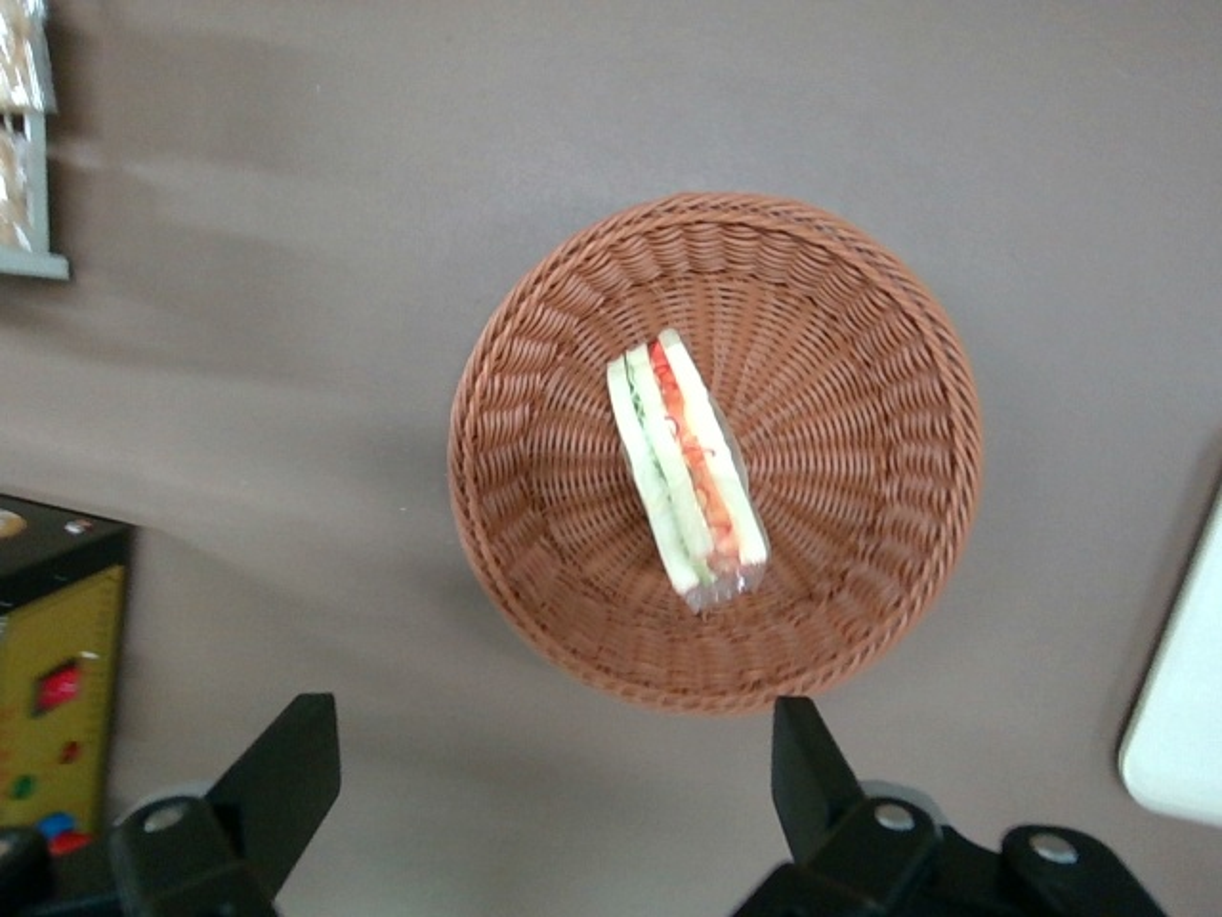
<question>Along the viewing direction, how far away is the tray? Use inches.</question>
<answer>About 19.1 inches.</answer>
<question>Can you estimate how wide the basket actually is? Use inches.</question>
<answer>About 11.4 inches.</answer>
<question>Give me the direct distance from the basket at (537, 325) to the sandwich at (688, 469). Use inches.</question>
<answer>About 4.7 inches.</answer>
